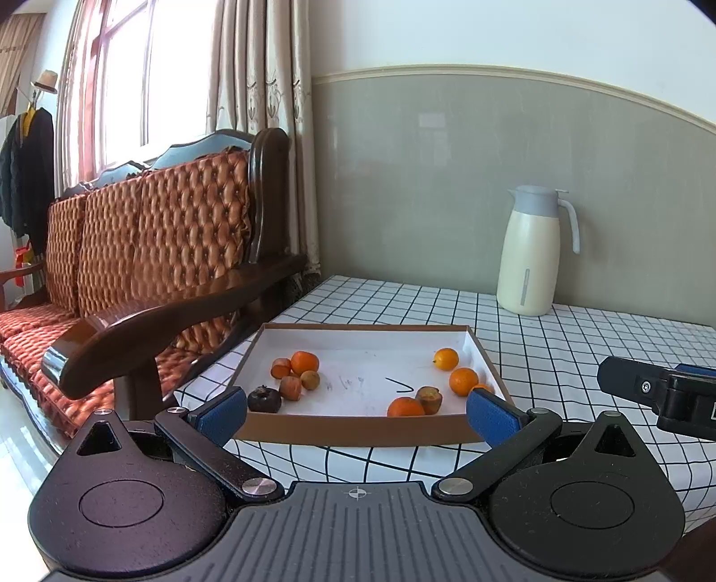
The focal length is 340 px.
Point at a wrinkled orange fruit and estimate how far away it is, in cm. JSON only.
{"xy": [463, 378], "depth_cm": 41.7}
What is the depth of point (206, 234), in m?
0.79
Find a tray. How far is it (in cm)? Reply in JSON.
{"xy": [369, 364], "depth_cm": 50.3}
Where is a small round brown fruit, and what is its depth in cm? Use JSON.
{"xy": [428, 396], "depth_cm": 39.6}
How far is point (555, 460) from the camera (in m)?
0.08
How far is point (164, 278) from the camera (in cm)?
85.2
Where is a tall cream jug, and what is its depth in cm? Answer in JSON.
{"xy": [530, 249], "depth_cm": 61.3}
